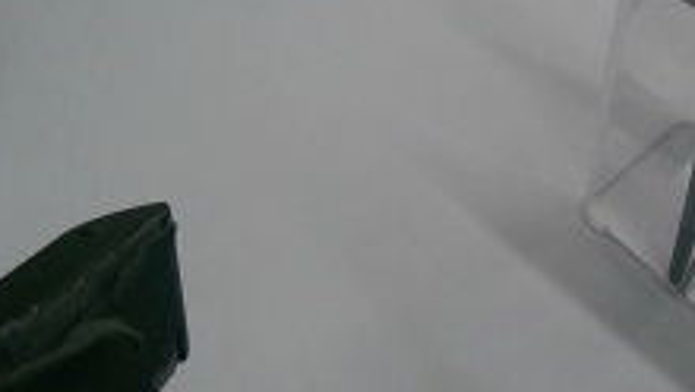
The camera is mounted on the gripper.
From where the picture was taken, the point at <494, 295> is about 20.8 cm away.
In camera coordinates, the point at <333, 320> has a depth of 21.4 cm.
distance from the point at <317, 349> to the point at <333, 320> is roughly 1.0 cm
